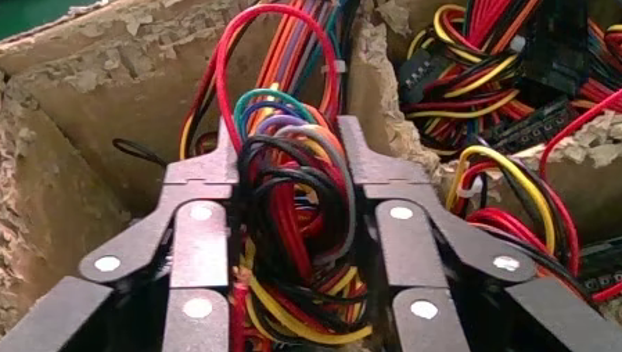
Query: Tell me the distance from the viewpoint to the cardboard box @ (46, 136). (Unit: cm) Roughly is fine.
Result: It's 23 cm away.
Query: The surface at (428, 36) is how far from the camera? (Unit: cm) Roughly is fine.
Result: Around 25 cm.
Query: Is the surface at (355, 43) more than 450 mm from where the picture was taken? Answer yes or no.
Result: no
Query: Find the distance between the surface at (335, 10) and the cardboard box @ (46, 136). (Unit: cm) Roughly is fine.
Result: roughly 13 cm
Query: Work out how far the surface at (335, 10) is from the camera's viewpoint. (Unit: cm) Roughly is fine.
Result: About 21 cm.
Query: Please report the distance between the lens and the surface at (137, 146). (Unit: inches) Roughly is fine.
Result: Its depth is about 10 in.
